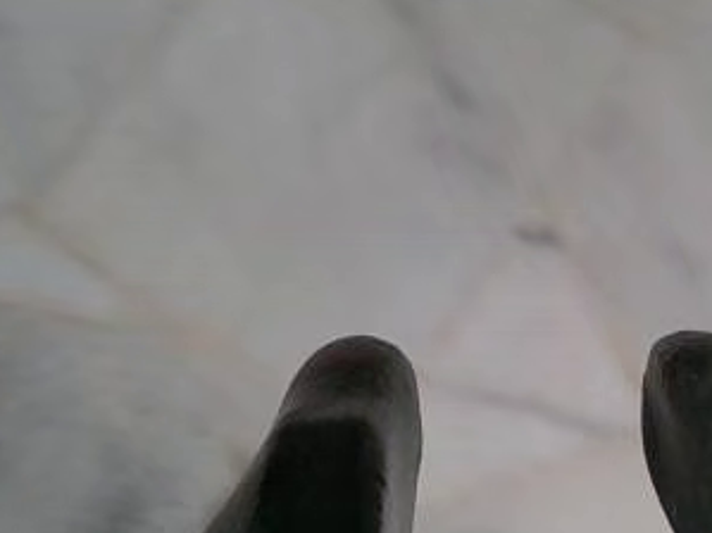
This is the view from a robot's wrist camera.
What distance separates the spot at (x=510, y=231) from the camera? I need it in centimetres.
74.8 centimetres.
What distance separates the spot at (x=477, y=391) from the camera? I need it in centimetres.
69.4 centimetres.
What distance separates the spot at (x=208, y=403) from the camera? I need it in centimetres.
72.0 centimetres.
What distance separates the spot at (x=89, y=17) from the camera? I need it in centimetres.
84.2 centimetres.
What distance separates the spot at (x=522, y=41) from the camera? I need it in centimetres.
80.4 centimetres.
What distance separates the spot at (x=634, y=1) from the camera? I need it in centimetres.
80.7 centimetres.
